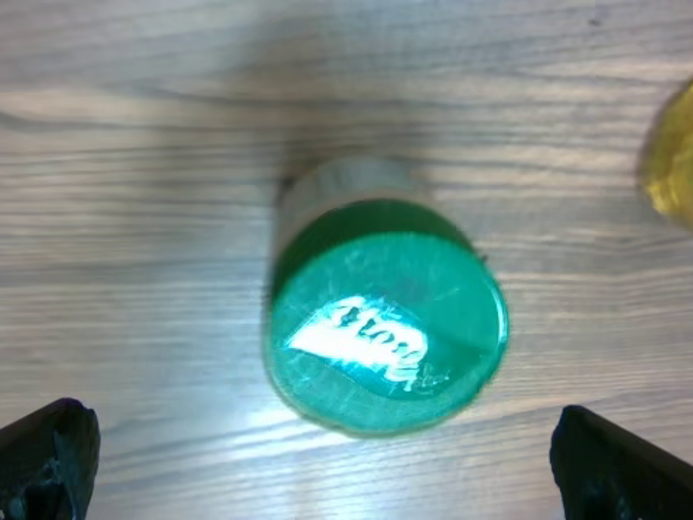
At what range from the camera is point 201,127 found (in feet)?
0.59

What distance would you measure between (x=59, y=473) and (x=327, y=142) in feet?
0.47

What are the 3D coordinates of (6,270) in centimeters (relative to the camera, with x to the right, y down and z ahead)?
(-15.0, 0.5, 19.7)

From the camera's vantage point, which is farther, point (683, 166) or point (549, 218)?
point (549, 218)

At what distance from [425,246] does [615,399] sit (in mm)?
209

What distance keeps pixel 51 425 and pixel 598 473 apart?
0.10 metres

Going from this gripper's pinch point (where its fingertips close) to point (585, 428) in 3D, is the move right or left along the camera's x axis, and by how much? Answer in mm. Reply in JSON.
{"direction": "right", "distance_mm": 50}

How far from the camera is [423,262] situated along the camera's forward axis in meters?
0.12

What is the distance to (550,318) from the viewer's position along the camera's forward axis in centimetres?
23.5

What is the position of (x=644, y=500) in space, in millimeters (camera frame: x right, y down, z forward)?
(44, 36, 72)

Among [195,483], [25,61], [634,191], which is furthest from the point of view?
[195,483]

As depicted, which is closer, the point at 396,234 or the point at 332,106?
the point at 396,234

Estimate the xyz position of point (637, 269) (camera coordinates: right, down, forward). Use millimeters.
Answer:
(136, 4, 226)

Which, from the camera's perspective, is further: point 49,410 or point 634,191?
point 634,191

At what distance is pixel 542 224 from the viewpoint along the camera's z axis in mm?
211

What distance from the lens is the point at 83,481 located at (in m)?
0.09

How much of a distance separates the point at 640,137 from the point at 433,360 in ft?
0.47

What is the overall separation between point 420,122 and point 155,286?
13.5 cm

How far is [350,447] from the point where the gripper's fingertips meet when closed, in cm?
18.1

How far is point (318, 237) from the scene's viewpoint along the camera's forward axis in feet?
0.40

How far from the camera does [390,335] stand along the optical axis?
120 millimetres

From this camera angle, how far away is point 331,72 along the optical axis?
0.18 m

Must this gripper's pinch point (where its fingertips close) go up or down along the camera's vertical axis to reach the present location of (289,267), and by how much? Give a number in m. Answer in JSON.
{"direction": "up", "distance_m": 0.032}

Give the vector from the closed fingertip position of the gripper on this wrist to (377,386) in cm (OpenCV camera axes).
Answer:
(1.5, -0.1, 3.0)

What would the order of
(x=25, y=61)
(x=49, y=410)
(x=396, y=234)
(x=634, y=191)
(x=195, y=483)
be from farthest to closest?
(x=195, y=483) → (x=634, y=191) → (x=25, y=61) → (x=396, y=234) → (x=49, y=410)

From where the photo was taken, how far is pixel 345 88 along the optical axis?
0.585ft

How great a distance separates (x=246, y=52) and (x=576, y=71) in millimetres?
126
